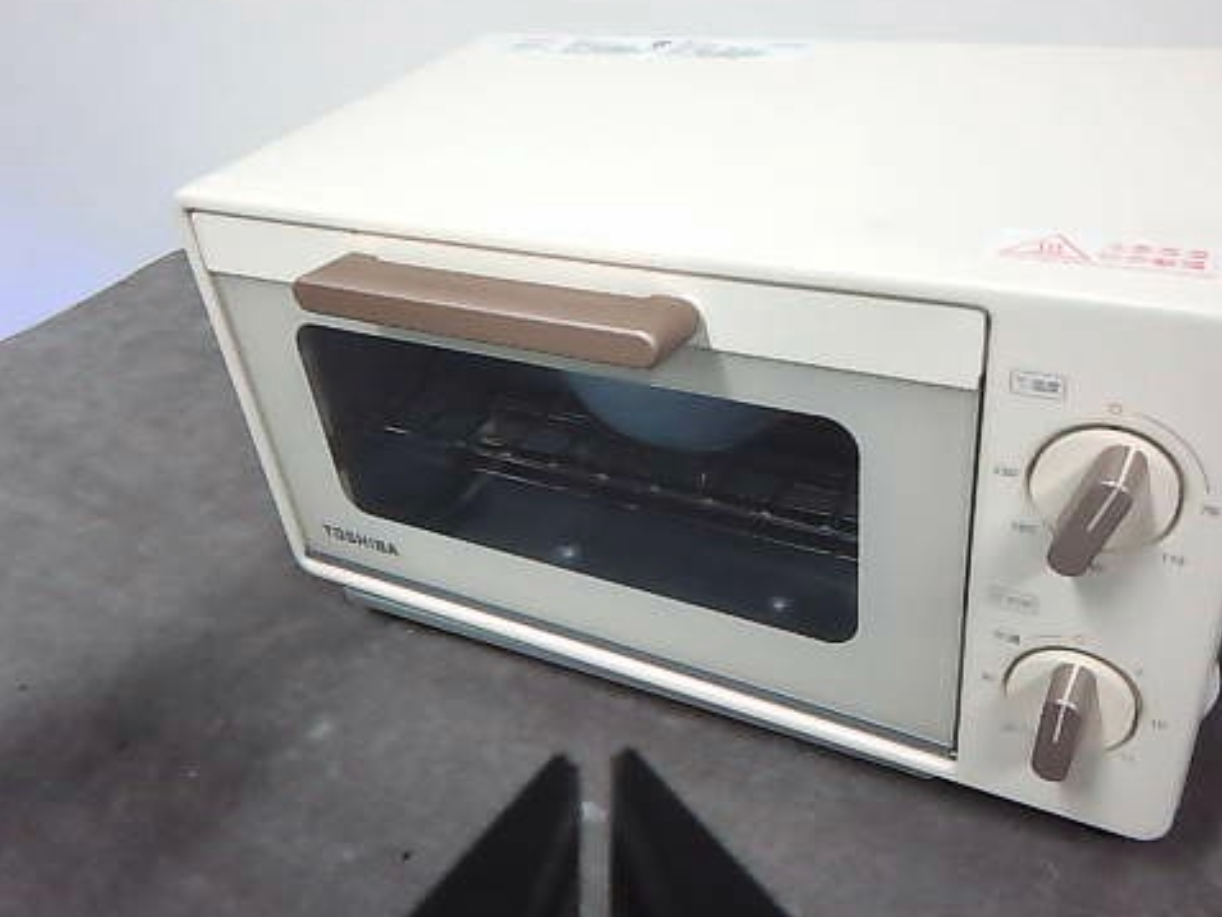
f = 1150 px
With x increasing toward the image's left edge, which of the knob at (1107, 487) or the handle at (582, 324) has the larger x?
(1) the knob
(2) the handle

2

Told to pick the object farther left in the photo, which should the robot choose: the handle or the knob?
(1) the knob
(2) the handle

2

